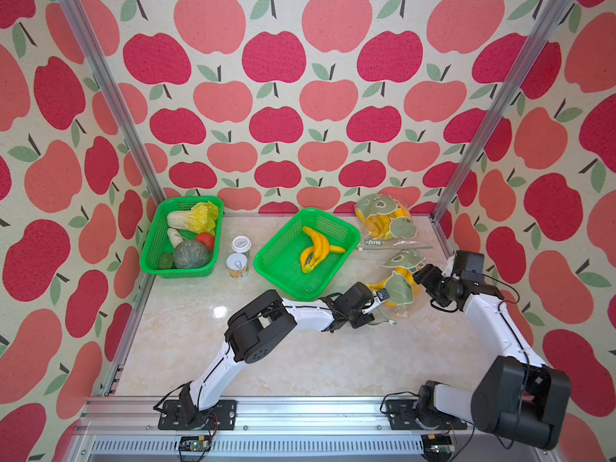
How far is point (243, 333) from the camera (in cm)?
55.3
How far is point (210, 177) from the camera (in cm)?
113.0
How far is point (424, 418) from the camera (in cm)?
70.9
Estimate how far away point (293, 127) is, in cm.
98.1
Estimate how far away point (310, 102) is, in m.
0.92
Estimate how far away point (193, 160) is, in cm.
106.8
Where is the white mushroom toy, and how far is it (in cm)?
(174, 238), 110.0 cm
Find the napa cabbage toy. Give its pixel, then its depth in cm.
(202, 218), 108.6 cm
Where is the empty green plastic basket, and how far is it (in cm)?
(279, 259), 107.7 cm
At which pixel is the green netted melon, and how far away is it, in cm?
(190, 254), 96.0 cm
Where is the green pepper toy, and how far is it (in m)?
(166, 260), 1.015 m
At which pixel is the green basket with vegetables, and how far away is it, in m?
(183, 237), 1.111 m
